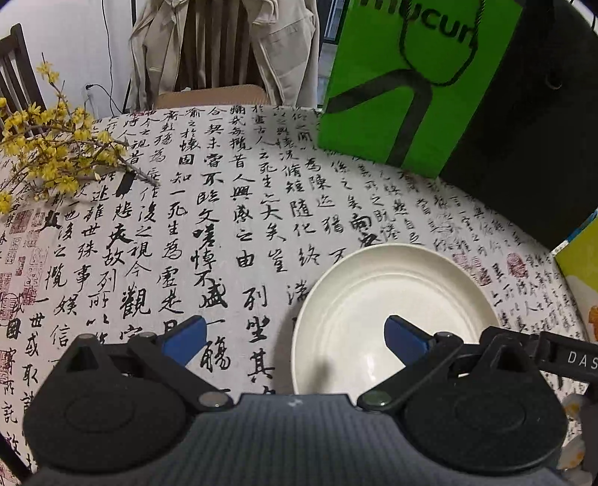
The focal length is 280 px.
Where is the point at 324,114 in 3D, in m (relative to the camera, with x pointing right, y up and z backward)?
(0.034, 0.162, -0.308)

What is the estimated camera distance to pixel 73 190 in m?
0.214

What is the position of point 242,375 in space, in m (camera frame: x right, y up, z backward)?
(-0.040, -0.093, -0.188)

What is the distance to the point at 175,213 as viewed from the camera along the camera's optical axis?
0.843 feet

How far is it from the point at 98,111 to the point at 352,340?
1625 millimetres

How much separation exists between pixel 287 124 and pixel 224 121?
0.089 meters

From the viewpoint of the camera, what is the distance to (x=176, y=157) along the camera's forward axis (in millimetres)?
301

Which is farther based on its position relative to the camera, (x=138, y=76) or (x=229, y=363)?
(x=138, y=76)

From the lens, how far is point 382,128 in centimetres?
30.8

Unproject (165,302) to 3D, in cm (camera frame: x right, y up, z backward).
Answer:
(-10.7, -4.3, -20.7)

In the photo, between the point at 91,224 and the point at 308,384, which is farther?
the point at 91,224

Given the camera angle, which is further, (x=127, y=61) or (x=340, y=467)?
(x=127, y=61)

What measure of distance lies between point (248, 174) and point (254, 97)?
26.98 inches

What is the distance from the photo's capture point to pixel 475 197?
1.148 feet

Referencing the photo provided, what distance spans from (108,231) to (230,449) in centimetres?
26.3

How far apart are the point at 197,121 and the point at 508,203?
1.540 feet

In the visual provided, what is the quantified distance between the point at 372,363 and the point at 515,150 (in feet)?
1.053

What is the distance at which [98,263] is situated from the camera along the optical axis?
21.3cm

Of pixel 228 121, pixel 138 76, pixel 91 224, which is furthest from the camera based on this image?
pixel 138 76

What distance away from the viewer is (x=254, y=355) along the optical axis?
0.647 ft

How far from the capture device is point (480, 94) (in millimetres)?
234

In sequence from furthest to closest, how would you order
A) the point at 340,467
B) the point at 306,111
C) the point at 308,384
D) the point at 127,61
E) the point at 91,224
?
1. the point at 127,61
2. the point at 306,111
3. the point at 91,224
4. the point at 308,384
5. the point at 340,467

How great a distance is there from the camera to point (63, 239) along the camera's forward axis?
0.217 meters
